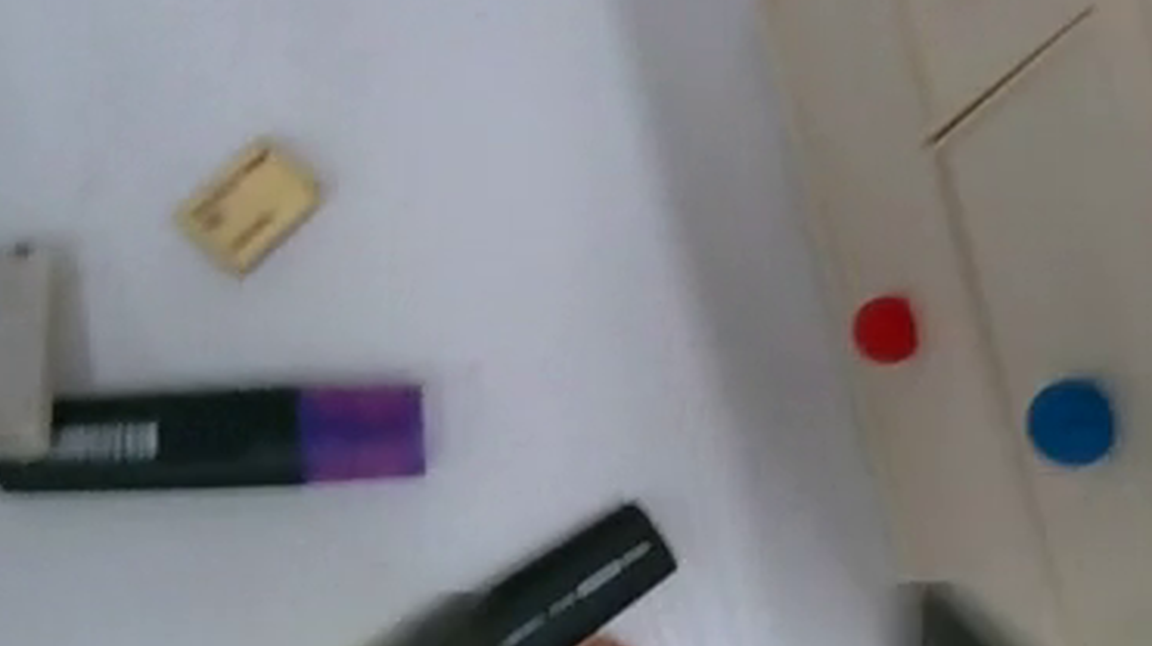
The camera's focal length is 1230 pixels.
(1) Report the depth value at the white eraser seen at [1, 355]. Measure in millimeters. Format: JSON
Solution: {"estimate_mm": 300}
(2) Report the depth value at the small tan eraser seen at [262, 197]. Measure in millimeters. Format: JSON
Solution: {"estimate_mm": 324}
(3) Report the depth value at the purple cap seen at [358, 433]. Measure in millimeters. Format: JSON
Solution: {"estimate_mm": 321}
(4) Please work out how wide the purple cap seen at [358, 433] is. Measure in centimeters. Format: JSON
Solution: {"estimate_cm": 3.1}
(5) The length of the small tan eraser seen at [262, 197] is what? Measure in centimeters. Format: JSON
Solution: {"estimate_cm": 3.4}
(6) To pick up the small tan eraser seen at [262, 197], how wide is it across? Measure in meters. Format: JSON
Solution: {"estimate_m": 0.023}
